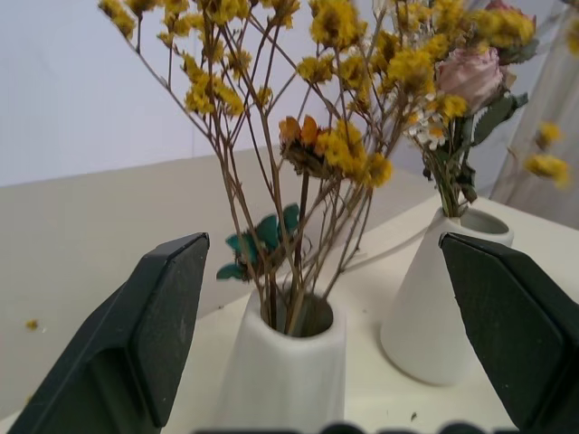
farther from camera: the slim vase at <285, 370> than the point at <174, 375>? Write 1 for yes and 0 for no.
1

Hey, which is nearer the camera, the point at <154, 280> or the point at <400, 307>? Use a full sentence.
Of the two, the point at <154, 280> and the point at <400, 307>, the one nearest the camera is the point at <154, 280>.

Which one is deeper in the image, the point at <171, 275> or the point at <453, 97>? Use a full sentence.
Between the point at <453, 97> and the point at <171, 275>, the more distant from the lens is the point at <453, 97>.

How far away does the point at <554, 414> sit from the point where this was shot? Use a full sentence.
Along the camera's viewing axis, the point at <554, 414> is 64 millimetres out.

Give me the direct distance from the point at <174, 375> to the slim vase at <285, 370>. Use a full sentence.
In the real scene, the point at <174, 375> and the slim vase at <285, 370> are separated by 82 millimetres, point to point.

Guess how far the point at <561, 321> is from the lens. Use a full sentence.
The point at <561, 321> lies at roughly 62 millimetres from the camera.

